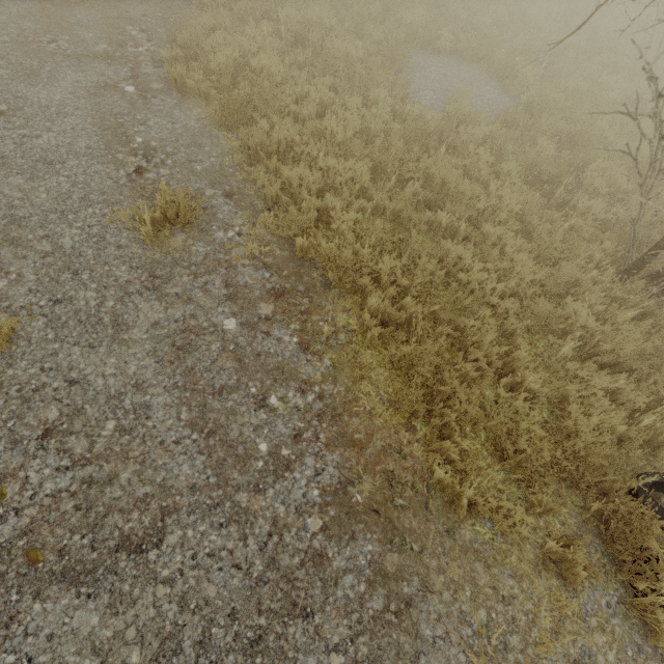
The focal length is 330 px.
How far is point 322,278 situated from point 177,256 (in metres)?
1.83

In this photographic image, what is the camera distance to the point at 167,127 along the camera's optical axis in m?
5.34

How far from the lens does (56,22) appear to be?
247 inches

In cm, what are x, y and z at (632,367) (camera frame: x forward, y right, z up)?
(455, 411, -49)

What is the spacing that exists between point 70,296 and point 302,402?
2802 millimetres

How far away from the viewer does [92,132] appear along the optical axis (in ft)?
16.3

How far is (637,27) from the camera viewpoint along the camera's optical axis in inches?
340

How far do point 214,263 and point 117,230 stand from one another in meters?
1.27

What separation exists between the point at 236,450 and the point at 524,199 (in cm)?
550

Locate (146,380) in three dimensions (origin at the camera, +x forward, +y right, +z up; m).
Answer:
(3.35, -1.87, -0.49)

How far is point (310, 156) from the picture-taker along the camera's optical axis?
16.9ft

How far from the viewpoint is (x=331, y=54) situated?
20.9ft

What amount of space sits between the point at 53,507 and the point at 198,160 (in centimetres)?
472

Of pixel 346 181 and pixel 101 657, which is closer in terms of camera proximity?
pixel 101 657

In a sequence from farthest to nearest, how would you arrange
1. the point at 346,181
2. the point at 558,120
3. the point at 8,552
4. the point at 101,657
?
the point at 558,120
the point at 346,181
the point at 8,552
the point at 101,657

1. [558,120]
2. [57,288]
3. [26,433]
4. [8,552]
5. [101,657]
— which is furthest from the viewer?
[558,120]

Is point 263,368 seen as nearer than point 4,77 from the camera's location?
Yes

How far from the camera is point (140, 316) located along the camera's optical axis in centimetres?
367

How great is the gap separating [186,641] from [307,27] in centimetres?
1040

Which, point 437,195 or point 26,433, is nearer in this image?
point 26,433

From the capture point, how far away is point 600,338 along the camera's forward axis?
14.0 ft

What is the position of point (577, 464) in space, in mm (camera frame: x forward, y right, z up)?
(3240, 2395, -1291)

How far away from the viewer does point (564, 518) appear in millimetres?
3277
